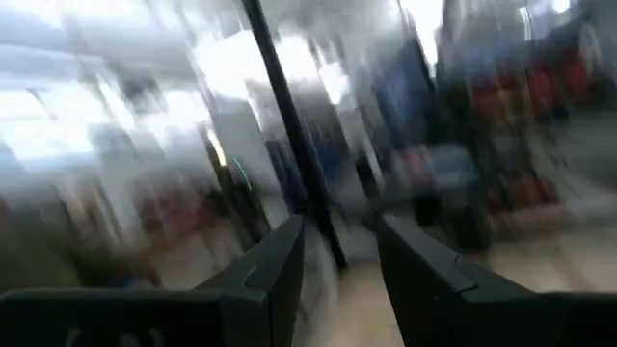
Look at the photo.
Query: How long would a straight line from the point at (430, 290) to the point at (419, 71) be in m? Leave out the unit.
Result: 2.51
Query: depth of the point at (284, 268)
Answer in m. Leave out the unit.
Result: 0.07
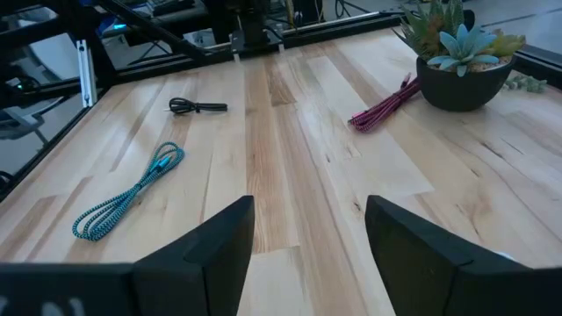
Query: How long would a straight line from the point at (490, 67) to the point at (538, 132) be in m? Leave out the unit.
Result: 0.09
Query: depth of the point at (318, 125)
Answer in m. Leave out the unit.
Result: 0.39
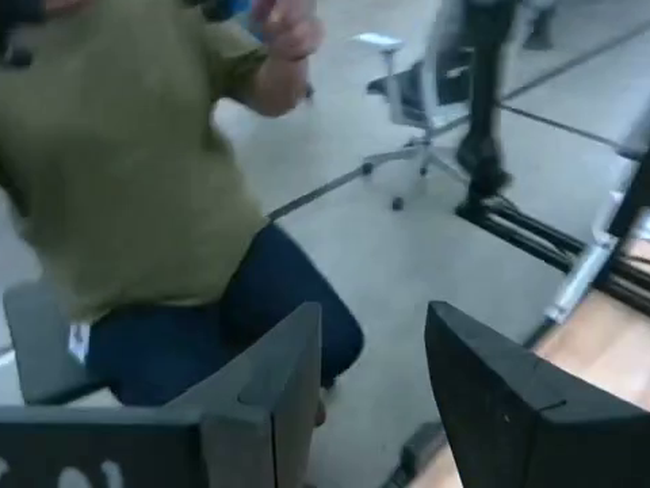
Query: How long would a straight line from the point at (536, 41) to the point at (257, 128) be in m? Leave out the unit.
Result: 2.51
Query: depth of the point at (389, 357)
Answer in m. Leave out the unit.
Result: 1.48
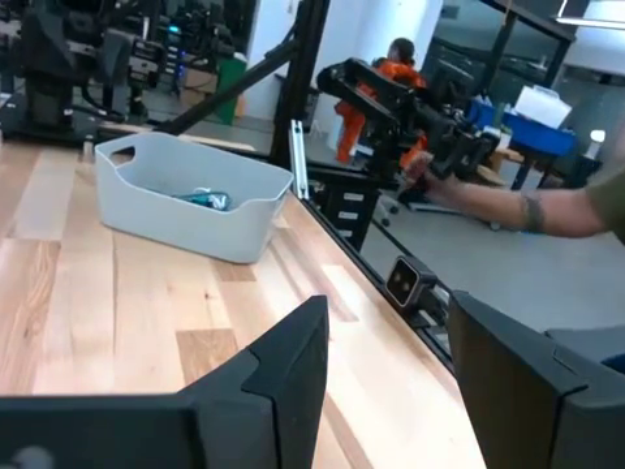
Query: How long would a straight line from the point at (90, 68) to the point at (85, 57) be in m? Leave out the unit.
Result: 0.01
Query: depth of the point at (139, 184)
Answer in m. Leave out the unit.
Result: 0.54
